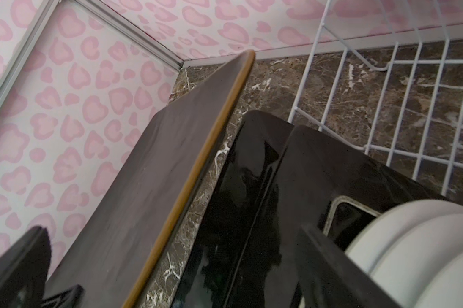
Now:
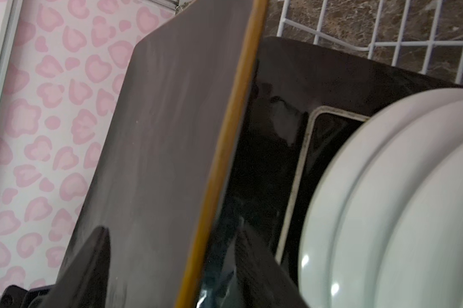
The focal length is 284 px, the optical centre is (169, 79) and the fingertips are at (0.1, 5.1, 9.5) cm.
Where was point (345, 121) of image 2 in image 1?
[360, 212]
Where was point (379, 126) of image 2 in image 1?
[390, 223]
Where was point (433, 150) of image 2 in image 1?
[438, 253]
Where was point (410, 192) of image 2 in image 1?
[423, 285]
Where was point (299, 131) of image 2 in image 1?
[322, 215]
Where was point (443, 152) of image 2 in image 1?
[447, 256]
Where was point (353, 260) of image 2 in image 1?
out of view
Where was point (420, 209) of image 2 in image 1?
[432, 302]
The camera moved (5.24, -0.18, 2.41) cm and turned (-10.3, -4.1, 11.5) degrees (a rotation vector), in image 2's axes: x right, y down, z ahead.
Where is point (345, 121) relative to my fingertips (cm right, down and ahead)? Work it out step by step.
Match in image 1: (360, 212)
Lens distortion: small
Without the rotation = (360, 212) rotated by (10.3, 4.1, -11.5) degrees = (397, 118)
Disparity in x = 397 - 345 = 52 px
Pixels from centre = 397 - 169 = 228 px
Depth = (focal length * move right - pixels from centre * move ahead) / disparity = (284 * 5.24 - 228 * 2.41) / 52 = (1488.16 - 549.48) / 52 = 938.68 / 52 = 18.1 cm
Right of the camera ~ 11.2 cm
Down from the camera ~ 2.5 cm
Offset = (right, down, depth) - fingertips = (11.2, 2.5, 18.1) - (0.1, 5.1, 9.5) = (11.1, -2.6, 8.6) cm
Between the fingers? no
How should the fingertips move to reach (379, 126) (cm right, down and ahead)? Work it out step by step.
Match in image 1: (390, 223)
Lens distortion: small
Without the rotation = (390, 223) rotated by (10.3, 4.1, -11.5) degrees = (430, 123)
Disparity in x = 430 - 379 = 51 px
Pixels from centre = 430 - 169 = 261 px
Depth = (focal length * move right - pixels from centre * move ahead) / disparity = (284 * 5.24 - 261 * 2.41) / 51 = (1488.16 - 629.01) / 51 = 859.15 / 51 = 16.8 cm
Right of the camera ~ 12.4 cm
Down from the camera ~ 2.6 cm
Offset = (right, down, depth) - fingertips = (12.4, 2.6, 16.8) - (0.1, 5.1, 9.5) = (12.3, -2.5, 7.3) cm
Between the fingers? no
